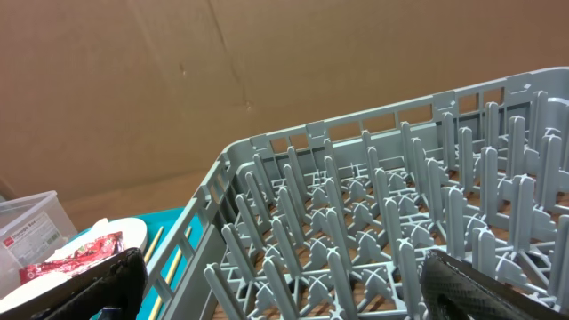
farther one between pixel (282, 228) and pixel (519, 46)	pixel (519, 46)
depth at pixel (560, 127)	35.3 centimetres
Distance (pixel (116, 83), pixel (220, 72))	23.7 centimetres
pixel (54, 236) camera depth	52.0 centimetres
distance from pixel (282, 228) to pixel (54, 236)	48.7 centimetres
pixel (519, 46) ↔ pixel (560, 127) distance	22.2 centimetres
